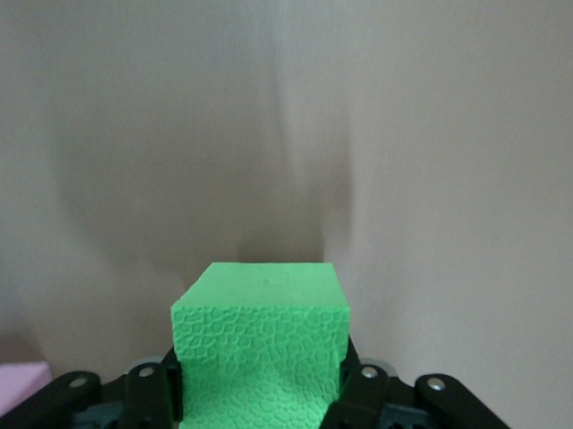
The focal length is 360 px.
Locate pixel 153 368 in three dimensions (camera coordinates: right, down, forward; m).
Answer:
(-0.044, 0.050, 0.116)

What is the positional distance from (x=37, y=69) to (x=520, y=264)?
10.35 inches

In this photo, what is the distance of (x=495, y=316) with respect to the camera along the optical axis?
0.201 metres

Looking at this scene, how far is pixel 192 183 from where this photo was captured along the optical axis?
0.577 ft

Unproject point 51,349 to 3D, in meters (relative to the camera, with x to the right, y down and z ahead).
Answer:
(-0.127, 0.074, 0.191)

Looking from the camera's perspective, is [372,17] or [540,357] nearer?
[372,17]

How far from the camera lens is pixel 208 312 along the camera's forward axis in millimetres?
116

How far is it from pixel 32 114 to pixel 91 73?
34 millimetres

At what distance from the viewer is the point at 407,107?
6.82 inches

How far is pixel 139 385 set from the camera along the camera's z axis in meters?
0.107

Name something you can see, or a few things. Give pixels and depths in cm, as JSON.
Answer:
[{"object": "green block", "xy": [260, 333], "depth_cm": 11.8}]

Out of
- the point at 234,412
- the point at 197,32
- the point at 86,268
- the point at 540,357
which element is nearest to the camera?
the point at 234,412

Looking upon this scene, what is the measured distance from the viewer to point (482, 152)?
0.590ft

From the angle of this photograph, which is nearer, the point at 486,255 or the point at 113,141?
the point at 113,141

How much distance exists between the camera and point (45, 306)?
0.186 meters

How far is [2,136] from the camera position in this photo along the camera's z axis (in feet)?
0.547

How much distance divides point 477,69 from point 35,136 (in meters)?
0.214

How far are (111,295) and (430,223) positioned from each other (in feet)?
0.567
